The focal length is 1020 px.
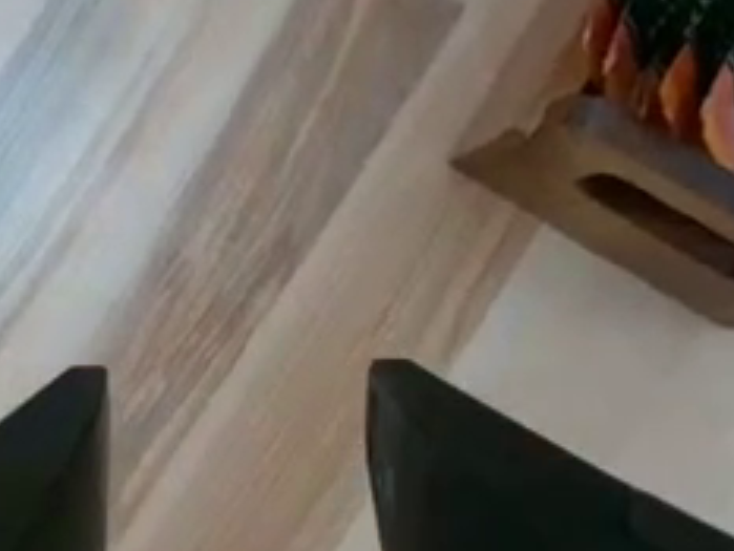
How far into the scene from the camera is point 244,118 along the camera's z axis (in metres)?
0.25

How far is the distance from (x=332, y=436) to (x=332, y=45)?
9.5 cm

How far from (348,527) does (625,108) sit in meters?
0.12

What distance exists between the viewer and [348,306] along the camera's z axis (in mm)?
250

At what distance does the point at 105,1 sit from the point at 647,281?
5.82 inches

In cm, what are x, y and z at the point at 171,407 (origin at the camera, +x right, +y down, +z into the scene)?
(-4.7, 3.2, 24.1)

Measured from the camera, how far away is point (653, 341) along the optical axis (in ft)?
0.87

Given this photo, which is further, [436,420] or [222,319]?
[222,319]

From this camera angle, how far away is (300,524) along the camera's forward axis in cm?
24.6

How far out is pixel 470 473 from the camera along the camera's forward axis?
82 millimetres

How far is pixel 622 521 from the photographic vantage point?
7.5 centimetres

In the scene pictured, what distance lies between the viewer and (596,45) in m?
0.20

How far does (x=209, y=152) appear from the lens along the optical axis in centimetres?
24.6

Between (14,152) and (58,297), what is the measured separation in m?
0.04

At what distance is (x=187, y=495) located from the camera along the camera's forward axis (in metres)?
0.24

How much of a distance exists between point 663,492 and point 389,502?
177 mm

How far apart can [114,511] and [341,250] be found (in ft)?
0.27

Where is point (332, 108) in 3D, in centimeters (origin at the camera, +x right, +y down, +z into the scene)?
(-0.9, -4.1, 25.2)

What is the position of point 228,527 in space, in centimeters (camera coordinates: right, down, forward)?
(-3.4, 6.0, 24.3)
